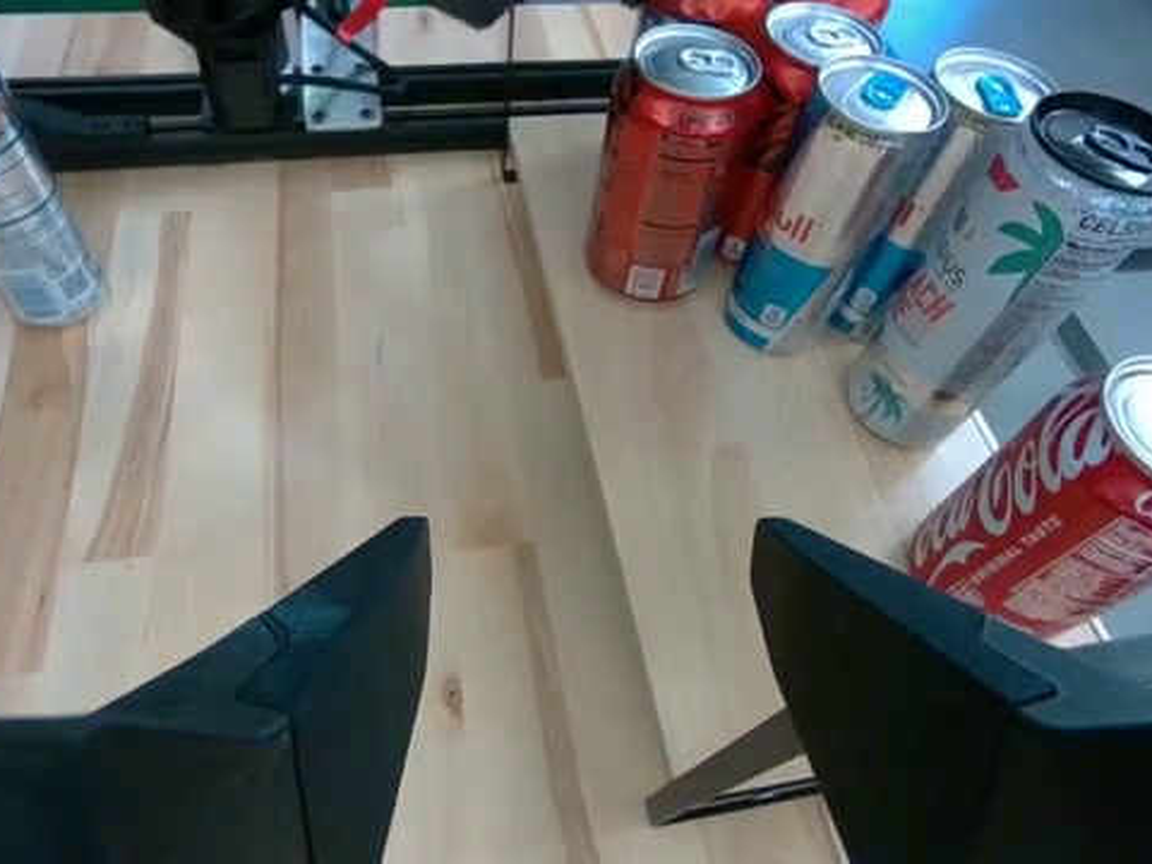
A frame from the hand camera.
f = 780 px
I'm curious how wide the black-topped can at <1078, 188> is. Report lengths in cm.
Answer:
The black-topped can at <1078, 188>: about 5.4 centimetres.
